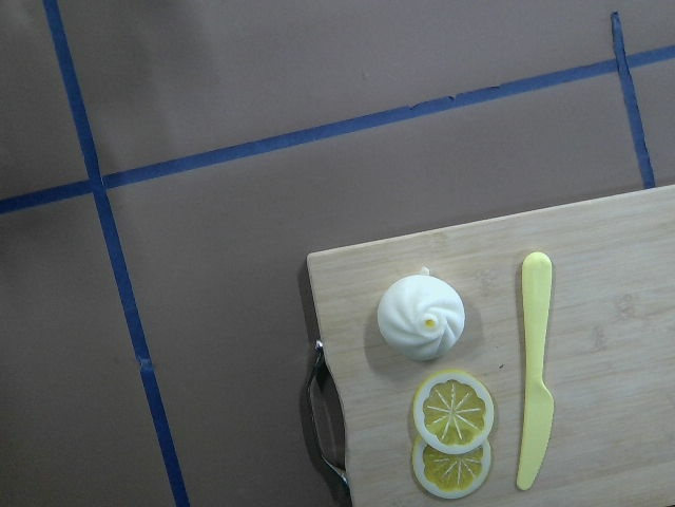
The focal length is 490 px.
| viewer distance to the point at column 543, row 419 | 0.362m. |
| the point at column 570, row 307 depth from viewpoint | 0.362m. |
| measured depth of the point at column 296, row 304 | 0.364m. |
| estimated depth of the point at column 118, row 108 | 0.354m. |
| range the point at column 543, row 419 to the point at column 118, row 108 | 0.385m. |
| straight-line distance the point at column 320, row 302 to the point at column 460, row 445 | 0.143m. |
